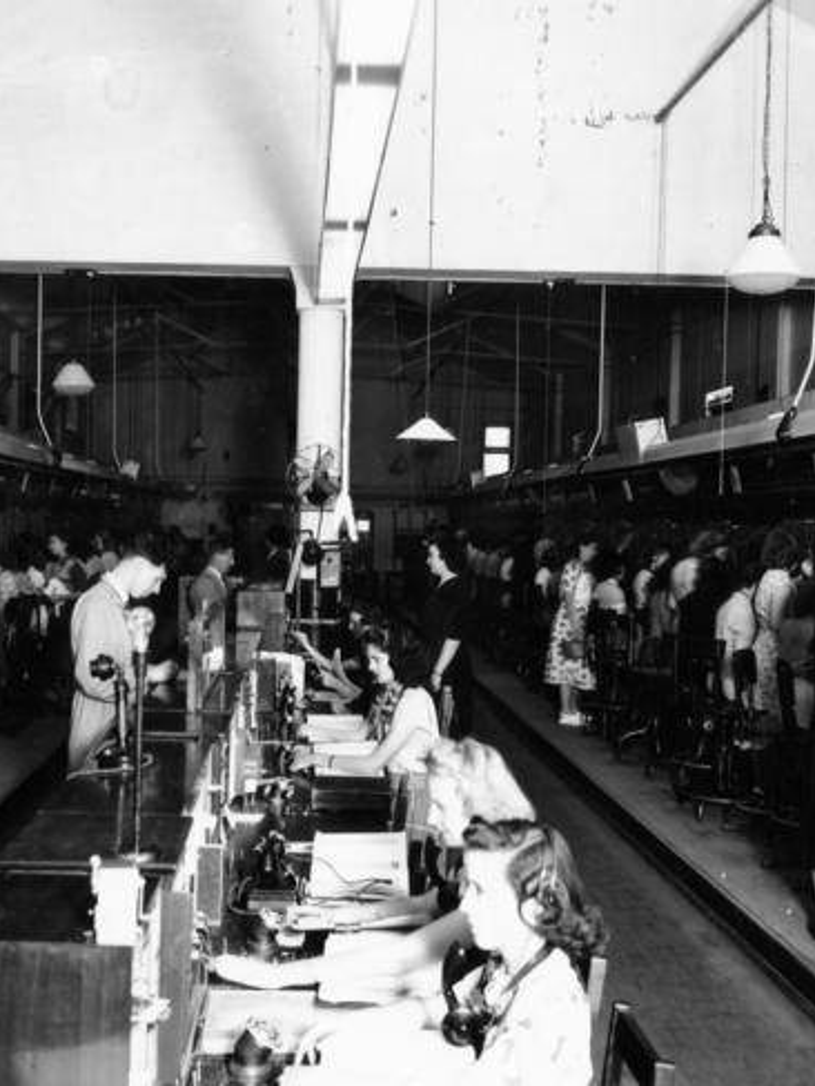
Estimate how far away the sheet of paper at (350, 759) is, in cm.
506.6
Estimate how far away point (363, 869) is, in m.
3.33
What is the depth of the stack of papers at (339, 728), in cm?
560.9
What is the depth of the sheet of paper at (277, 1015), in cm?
237.2
